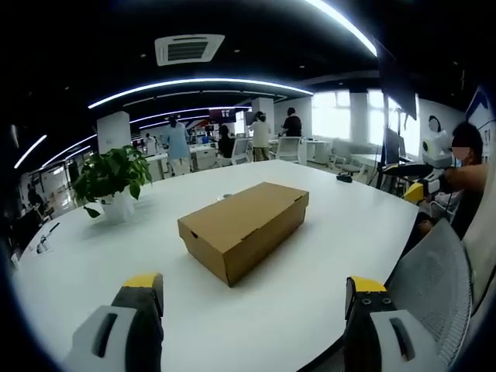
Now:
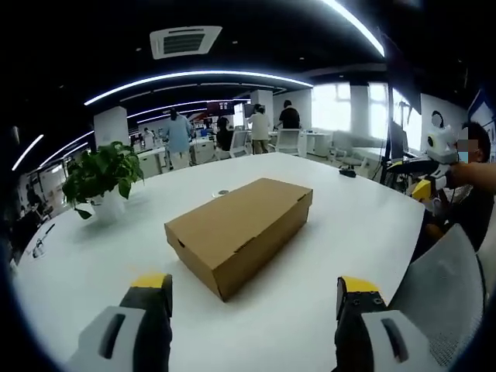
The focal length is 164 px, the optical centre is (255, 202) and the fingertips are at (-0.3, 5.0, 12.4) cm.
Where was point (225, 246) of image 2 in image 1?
[233, 236]
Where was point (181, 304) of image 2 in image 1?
[191, 290]
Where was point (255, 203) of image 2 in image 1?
[257, 203]
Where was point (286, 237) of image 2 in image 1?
[284, 234]
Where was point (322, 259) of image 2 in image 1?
[318, 254]
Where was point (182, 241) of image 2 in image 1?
[195, 232]
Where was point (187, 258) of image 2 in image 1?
[197, 249]
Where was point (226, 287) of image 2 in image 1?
[233, 274]
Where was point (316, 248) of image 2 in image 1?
[312, 244]
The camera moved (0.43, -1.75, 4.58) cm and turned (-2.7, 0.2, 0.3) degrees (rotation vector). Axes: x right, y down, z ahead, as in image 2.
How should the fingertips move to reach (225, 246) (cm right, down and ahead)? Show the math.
Same point in image 1: (233, 236)
Lens distortion: small
Corrected for the turn = (233, 236) rotated by (2.7, -0.2, -0.3) degrees = (233, 228)
Parallax in y = 228 − 246 = -18 px
Pixels from centre = 228 − 202 = 26 px
Depth = (focal length × move down − pixels from centre × move ahead) ÷ parallax = (164 × (-1.75) − 26 × 4.58) ÷ (-18) = (-287 − 119.08) ÷ (-18) = -406.08 ÷ (-18) = 22.6 cm
Right of the camera ≈ -4.4 cm
Down from the camera ≈ 6.3 cm
Offset = (right, down, depth) − fingertips = (-4.4, 6.3, 22.6) − (-0.3, 5.0, 12.4) = (-4.1, 1.3, 10.2) cm
Between the fingers? no
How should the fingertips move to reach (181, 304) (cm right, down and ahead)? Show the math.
Same point in image 1: (191, 290)
Lens distortion: too large to triangulate
Depth by eye ≈ 21.2 cm
Right of the camera ≈ -12.3 cm
Down from the camera ≈ 17.0 cm
Offset = (right, down, depth) − fingertips = (-12.3, 17.0, 21.2) − (-0.3, 5.0, 12.4) = (-12.0, 12.0, 8.8) cm
Between the fingers? no
